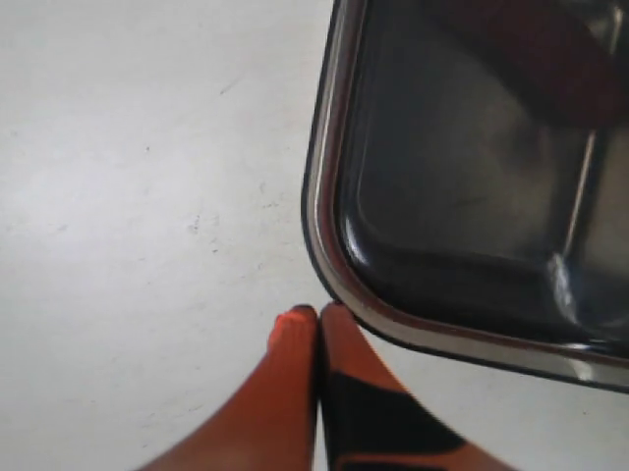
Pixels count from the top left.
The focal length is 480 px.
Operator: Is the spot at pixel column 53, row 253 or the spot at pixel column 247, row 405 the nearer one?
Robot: the spot at pixel column 247, row 405
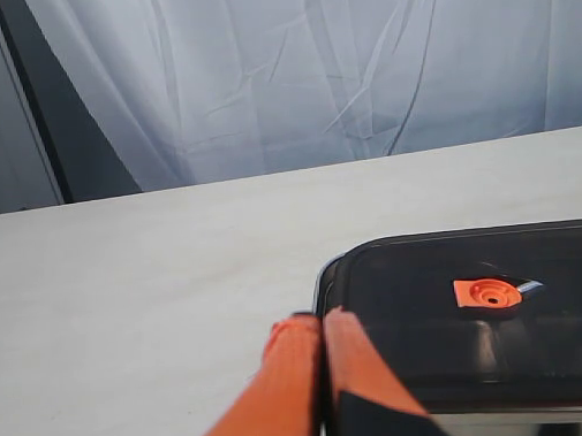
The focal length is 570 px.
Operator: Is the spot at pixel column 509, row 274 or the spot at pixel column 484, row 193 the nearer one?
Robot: the spot at pixel column 509, row 274
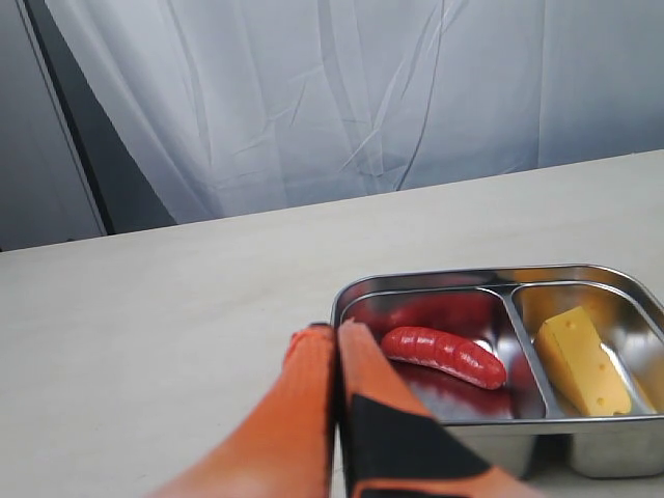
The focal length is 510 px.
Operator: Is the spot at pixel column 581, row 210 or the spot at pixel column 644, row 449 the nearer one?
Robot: the spot at pixel column 644, row 449
